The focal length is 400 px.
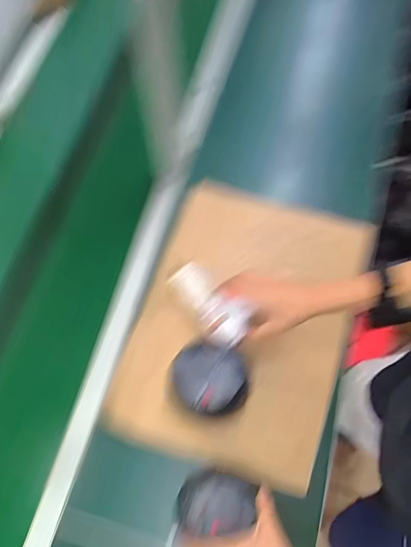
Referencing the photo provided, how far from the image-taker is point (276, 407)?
2.190 ft

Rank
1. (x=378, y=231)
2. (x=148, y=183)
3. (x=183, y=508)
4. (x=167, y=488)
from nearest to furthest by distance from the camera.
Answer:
(x=183, y=508) → (x=167, y=488) → (x=378, y=231) → (x=148, y=183)

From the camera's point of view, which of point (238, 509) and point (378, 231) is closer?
point (238, 509)

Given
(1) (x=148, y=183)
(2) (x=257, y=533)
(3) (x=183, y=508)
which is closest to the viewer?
(2) (x=257, y=533)

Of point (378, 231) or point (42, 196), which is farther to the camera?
point (42, 196)

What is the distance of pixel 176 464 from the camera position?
2.049 ft

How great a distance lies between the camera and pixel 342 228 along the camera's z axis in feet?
2.681

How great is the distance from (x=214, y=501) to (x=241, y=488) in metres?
0.046

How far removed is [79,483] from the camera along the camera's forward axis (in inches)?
22.93

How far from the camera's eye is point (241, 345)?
65.4 centimetres

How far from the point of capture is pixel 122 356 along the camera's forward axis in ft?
2.378

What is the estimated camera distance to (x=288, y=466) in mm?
649

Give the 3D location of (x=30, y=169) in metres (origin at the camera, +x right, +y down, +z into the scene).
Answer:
(-0.391, -0.222, 0.934)

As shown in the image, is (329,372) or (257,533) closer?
(257,533)

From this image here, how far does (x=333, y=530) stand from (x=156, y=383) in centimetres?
43.8

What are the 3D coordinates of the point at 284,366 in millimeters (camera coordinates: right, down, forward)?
(137, 163, 663)

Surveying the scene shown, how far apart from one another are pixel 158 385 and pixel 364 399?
0.367 meters

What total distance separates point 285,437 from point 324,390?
0.108 metres

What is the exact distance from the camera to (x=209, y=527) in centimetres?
49.5

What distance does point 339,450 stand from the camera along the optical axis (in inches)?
27.87

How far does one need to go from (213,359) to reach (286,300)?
0.472ft

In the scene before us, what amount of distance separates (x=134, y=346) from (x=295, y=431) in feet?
1.087

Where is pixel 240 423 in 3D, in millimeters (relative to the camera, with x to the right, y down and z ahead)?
(62, 268, 664)
